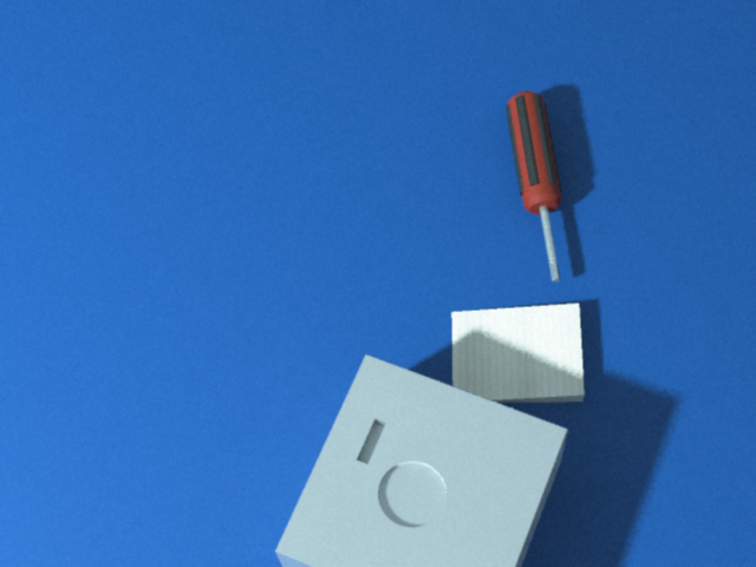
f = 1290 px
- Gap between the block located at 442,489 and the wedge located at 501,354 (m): 0.010m
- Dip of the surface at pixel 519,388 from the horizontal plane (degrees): 8 deg
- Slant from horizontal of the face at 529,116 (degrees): 8 deg
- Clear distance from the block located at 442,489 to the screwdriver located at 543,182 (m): 0.095m
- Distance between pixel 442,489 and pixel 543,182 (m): 0.202m
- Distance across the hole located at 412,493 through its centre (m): 0.034m
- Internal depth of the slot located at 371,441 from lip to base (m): 0.007m
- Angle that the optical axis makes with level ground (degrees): 64 deg
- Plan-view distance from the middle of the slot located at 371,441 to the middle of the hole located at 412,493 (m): 0.034m
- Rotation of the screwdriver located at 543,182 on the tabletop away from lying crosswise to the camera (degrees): 85 deg
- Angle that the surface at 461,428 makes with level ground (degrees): 0 deg
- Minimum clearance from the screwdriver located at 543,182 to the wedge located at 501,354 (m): 0.014m
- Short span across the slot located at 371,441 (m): 0.006m
